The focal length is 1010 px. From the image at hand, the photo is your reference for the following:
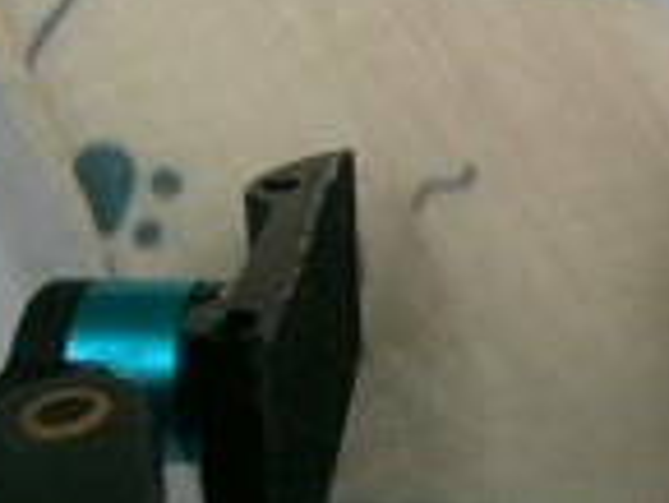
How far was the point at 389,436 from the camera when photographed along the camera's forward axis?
3.75 inches

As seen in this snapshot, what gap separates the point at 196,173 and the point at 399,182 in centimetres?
2.3

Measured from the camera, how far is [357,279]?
9.9cm

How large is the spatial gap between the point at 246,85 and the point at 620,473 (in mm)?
61

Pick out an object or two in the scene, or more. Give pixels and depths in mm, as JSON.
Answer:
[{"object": "cloth", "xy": [505, 334], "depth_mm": 97}]

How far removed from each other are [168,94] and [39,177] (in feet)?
0.08

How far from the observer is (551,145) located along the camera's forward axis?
0.10 meters

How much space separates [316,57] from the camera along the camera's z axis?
119 mm

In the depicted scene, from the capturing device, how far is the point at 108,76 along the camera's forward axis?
0.418ft

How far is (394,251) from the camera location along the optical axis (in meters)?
0.10

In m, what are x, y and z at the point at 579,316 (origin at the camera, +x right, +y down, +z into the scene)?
(0.024, 0.006, 0.096)

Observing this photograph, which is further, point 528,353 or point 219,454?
point 528,353

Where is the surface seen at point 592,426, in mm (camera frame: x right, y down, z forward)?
(24, 16, 92)

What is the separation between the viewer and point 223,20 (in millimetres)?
125

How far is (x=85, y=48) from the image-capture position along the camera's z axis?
13.7cm

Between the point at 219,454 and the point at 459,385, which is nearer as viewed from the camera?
the point at 219,454

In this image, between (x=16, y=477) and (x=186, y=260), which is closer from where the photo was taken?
(x=16, y=477)

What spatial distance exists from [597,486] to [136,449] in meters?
0.04
